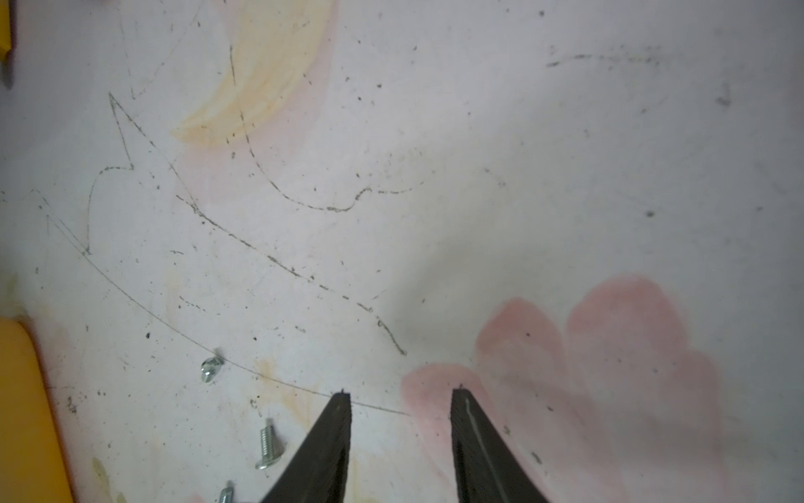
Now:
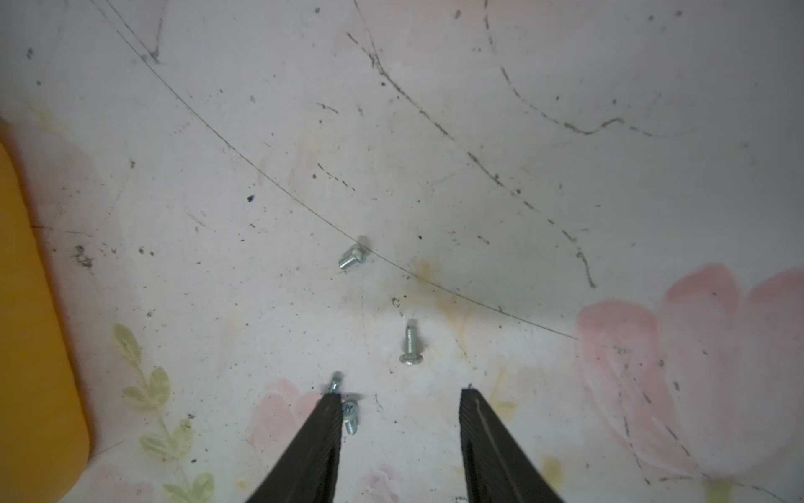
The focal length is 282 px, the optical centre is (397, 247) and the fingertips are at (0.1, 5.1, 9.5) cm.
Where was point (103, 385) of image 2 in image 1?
out of view
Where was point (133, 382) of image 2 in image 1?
out of view
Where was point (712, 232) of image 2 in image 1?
[494, 265]
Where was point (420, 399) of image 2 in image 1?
out of view
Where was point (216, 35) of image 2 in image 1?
[113, 224]
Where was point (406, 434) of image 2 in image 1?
out of view
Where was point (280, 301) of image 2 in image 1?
[180, 418]
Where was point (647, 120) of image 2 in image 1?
[389, 180]
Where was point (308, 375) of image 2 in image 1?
[210, 487]
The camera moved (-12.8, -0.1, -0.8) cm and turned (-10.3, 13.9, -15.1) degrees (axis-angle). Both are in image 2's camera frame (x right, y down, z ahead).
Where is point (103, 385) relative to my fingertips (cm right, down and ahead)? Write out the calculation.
Same point in image 1: out of view, so can't triangulate
Estimated depth ≈ 17.9 cm
Right of the camera ≈ -18.7 cm
Down from the camera ≈ 8.2 cm
Offset = (right, down, depth) - fingertips = (-18.7, 8.2, 17.9) - (0.1, 5.1, 9.5) = (-18.8, 3.1, 8.4) cm
Between the fingers? no
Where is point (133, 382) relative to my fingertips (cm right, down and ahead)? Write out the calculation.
Same point in image 1: out of view, so can't triangulate
Estimated depth ≈ 17.6 cm
Right of the camera ≈ -16.5 cm
Down from the camera ≈ 7.9 cm
Offset = (right, down, depth) - fingertips = (-16.5, 7.9, 17.6) - (0.1, 5.1, 9.5) = (-16.6, 2.8, 8.1) cm
Between the fingers? no
